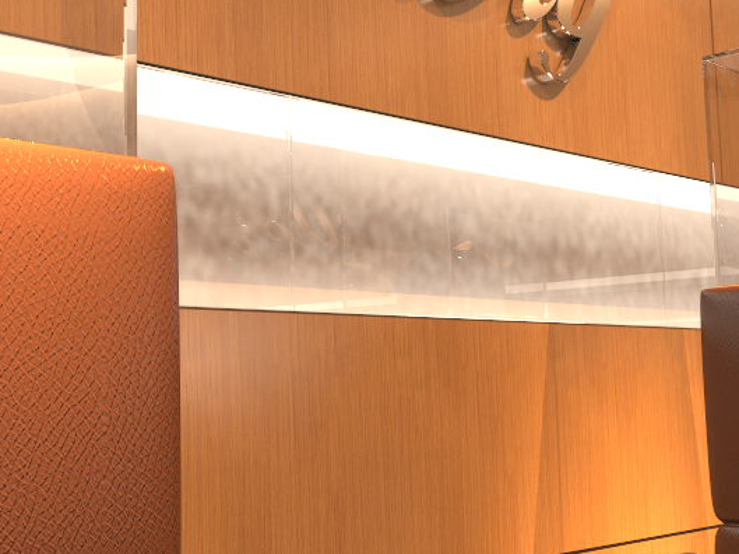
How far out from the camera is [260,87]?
225cm

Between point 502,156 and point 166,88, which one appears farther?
point 502,156

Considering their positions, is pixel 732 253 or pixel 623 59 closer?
pixel 732 253

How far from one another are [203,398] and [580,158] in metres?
1.24

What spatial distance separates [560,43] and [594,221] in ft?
1.41

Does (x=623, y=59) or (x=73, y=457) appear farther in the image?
(x=623, y=59)

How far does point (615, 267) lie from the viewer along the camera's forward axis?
298cm

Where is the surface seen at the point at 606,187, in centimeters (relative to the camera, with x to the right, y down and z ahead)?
(58, -22, 299)

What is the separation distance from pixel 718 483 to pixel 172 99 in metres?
1.33

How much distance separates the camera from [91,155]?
41.6 inches

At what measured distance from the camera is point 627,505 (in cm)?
292

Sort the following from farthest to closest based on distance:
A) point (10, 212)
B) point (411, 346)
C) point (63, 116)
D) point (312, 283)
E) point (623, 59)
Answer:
point (623, 59) → point (411, 346) → point (312, 283) → point (63, 116) → point (10, 212)

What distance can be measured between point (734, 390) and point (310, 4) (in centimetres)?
114

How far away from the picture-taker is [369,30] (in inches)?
96.7

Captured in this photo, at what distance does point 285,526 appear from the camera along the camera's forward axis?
219 centimetres

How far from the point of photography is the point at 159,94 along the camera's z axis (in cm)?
210

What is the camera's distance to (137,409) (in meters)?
1.05

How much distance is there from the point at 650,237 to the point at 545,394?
60cm

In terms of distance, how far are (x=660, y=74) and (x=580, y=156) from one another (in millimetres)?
450

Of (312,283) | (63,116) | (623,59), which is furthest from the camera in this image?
(623,59)

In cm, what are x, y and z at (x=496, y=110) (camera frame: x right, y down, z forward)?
(28, -37, 271)

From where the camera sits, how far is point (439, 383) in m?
2.50

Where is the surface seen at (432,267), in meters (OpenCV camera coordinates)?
(0.13, -0.02, 2.53)
